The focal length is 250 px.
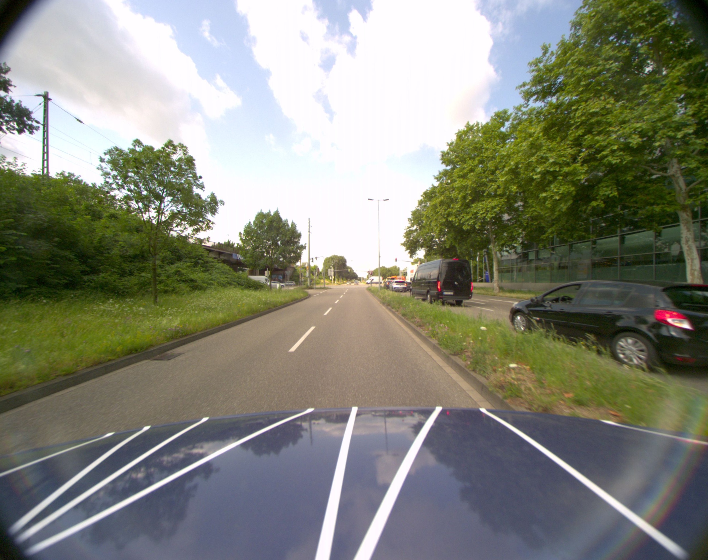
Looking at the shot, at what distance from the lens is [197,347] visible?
6.75 metres

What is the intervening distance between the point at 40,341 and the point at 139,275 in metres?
10.3

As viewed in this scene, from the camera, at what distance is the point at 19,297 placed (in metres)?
8.66

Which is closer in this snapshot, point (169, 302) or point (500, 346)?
point (500, 346)

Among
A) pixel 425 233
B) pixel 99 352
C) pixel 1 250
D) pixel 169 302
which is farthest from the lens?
pixel 425 233

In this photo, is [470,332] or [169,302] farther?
[169,302]

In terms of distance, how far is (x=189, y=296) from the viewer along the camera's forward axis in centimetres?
1496

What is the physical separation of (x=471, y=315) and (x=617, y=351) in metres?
7.81

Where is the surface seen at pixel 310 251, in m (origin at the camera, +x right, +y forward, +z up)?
(-8.14, 45.67, 5.73)

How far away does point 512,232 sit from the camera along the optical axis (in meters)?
20.6

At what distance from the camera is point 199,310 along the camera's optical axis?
37.0 ft

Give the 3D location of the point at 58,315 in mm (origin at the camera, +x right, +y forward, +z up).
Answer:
(-9652, 8084, -1077)

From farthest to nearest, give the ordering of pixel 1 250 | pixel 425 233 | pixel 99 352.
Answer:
1. pixel 425 233
2. pixel 1 250
3. pixel 99 352

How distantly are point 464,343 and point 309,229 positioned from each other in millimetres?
43299

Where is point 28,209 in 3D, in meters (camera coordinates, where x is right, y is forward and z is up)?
(-12.50, 9.51, 2.79)

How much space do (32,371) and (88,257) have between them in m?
11.7

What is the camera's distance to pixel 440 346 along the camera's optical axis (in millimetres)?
5382

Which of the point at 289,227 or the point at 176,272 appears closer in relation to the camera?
the point at 176,272

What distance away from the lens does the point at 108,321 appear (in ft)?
27.3

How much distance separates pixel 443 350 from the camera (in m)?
5.06

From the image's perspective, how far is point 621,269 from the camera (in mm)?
71044

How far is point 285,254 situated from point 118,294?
1344 centimetres

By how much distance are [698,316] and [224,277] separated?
25045 mm
